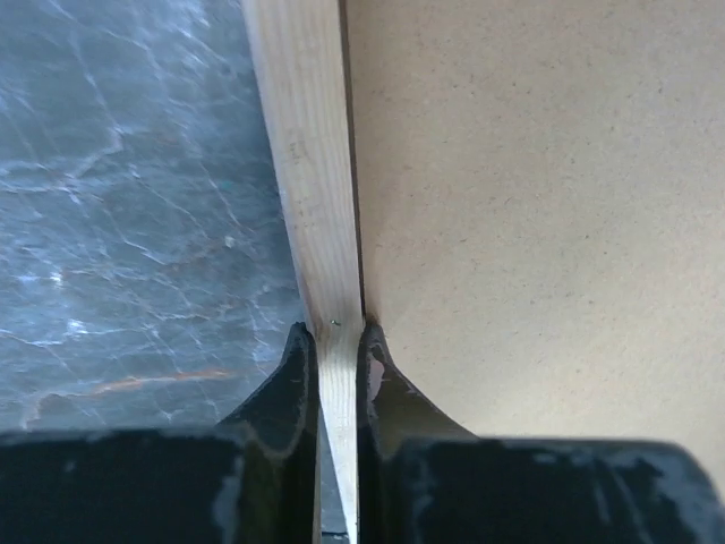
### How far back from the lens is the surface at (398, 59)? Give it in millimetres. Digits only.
101

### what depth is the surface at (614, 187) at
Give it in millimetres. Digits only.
125

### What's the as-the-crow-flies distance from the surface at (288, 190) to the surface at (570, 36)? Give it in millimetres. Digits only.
66

